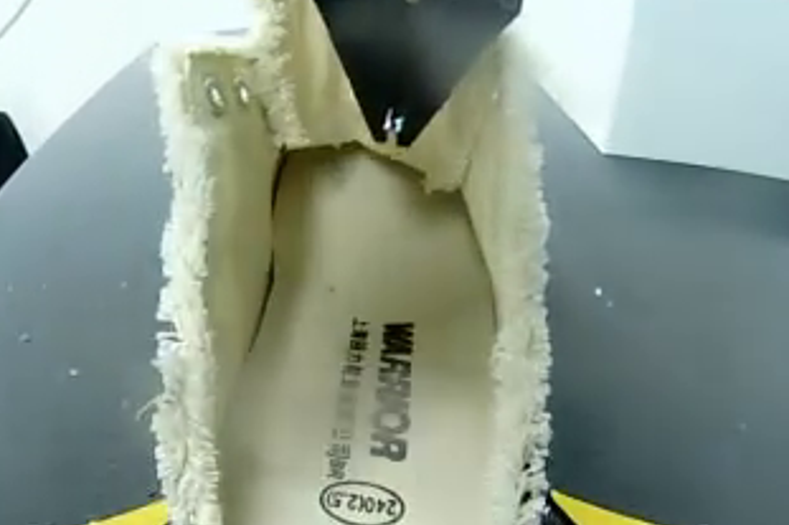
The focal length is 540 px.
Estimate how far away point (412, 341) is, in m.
0.126
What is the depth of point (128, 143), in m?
0.310
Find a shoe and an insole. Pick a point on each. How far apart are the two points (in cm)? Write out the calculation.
Shoe: at (356, 353), depth ≈ 12.4 cm
Insole: at (356, 424), depth ≈ 11.3 cm
Gap across the image ≈ 1.4 cm
Depth gap = 12.4 - 11.3 = 1.1 cm
Distance = √(gap across the image² + depth gap²) = √(1.4² + 1.1²) = 1.8 cm
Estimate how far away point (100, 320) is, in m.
0.186
